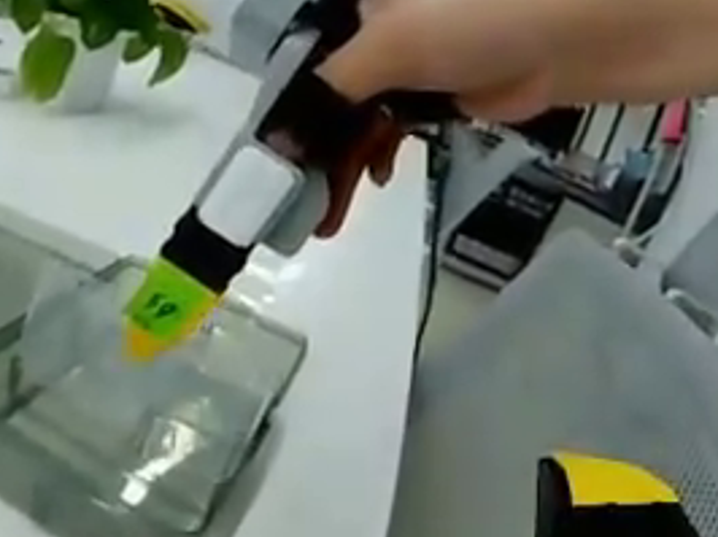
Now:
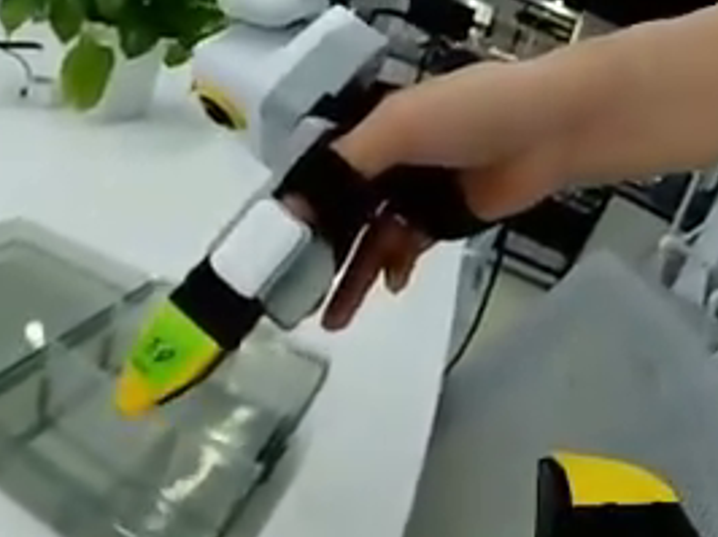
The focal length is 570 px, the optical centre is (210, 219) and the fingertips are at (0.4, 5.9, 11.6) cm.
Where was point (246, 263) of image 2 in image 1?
[237, 211]
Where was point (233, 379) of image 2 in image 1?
[206, 360]
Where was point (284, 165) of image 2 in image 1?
[264, 102]
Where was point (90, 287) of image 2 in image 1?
[57, 266]
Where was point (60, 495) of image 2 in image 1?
[37, 475]
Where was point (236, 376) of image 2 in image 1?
[209, 357]
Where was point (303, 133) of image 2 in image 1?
[284, 58]
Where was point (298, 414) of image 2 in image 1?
[277, 394]
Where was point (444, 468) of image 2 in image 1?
[420, 454]
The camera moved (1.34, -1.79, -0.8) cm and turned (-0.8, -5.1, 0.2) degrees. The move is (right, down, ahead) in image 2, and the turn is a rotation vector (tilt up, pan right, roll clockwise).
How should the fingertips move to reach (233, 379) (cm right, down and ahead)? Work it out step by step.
Match in image 1: (206, 360)
Lens distortion: small
Corrected for the turn = (206, 360) rotated by (0.8, 5.1, -0.2) degrees = (257, 352)
Parallax in y = 352 - 379 = -27 px
Pixels from centre = 352 - 219 = 133 px
Depth = (focal length * move down - pixels from centre * move ahead) / parallax = (570 * (-1.79) - 133 * (-0.8)) / (-27) = (-1020.3 - (-106.4)) / (-27) = -913.9 / (-27) = 33.8 cm
Right of the camera ~ 1.4 cm
Down from the camera ~ 9.8 cm
Offset = (right, down, depth) - fingertips = (1.4, 9.8, 33.8) - (0.4, 5.9, 11.6) = (1.0, 3.9, 22.2) cm
Would closing now pinch that exact spot? no
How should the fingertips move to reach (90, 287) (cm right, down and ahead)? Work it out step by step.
Match in image 1: (57, 266)
Lens distortion: small
Corrected for the turn = (57, 266) rotated by (0.8, 5.1, -0.2) degrees = (111, 258)
Parallax in y = 258 - 287 = -29 px
Pixels from centre = 258 - 219 = 39 px
Depth = (focal length * move down - pixels from centre * move ahead) / parallax = (570 * (-1.79) - 39 * (-0.8)) / (-29) = (-1020.3 - (-31.2)) / (-29) = -989.1 / (-29) = 34.1 cm
Right of the camera = (x - centre x) * depth / focal length = (90 - 210) * 34.1 / 570 = -7.2 cm
Down from the camera = (y - centre y) * depth / focal length = (287 - 219) * 34.1 / 570 = 4.1 cm
Offset = (right, down, depth) - fingertips = (-7.2, 4.1, 34.1) - (0.4, 5.9, 11.6) = (-7.6, -1.8, 22.5) cm
Would closing now pinch that exact spot? no
